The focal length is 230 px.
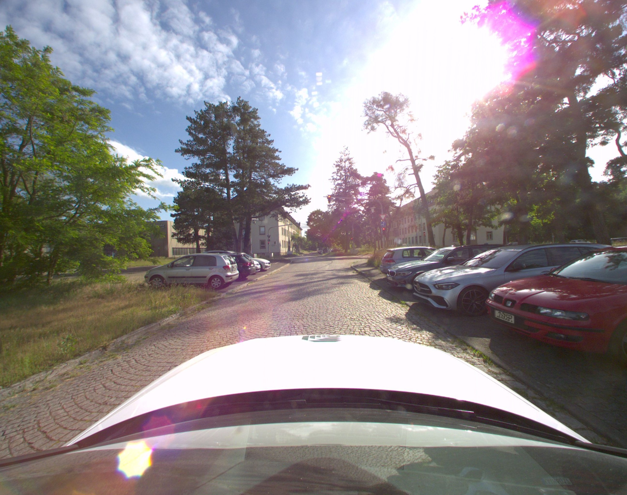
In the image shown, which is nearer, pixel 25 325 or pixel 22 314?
pixel 25 325

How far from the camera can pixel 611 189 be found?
10.4m

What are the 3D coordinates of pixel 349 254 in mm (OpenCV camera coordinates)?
(6482, 1599, 47648)

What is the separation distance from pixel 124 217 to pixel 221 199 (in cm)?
2043

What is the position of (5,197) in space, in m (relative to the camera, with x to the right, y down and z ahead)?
(-11.64, -1.79, 8.75)

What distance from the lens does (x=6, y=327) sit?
5.20m

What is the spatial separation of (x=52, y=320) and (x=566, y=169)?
1737cm

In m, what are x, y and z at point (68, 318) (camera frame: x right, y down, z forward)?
(-6.18, 1.76, 5.80)

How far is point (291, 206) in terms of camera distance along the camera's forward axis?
28.0 m

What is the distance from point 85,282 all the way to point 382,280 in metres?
12.9

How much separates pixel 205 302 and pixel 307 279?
17.9 ft

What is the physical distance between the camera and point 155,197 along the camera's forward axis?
38.8 ft

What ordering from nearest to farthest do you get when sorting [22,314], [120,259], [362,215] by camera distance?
[22,314] < [120,259] < [362,215]

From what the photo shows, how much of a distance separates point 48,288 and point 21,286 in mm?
763

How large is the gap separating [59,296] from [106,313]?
337 centimetres

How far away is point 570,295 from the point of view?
10.4 feet

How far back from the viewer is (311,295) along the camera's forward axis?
7888 mm

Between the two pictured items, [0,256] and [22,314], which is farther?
[0,256]

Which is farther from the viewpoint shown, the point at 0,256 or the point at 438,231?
the point at 438,231

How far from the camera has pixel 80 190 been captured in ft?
26.7

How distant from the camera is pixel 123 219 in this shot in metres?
9.43

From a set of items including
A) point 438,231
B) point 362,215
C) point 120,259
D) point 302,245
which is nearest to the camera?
point 120,259

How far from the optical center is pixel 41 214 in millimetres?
7652
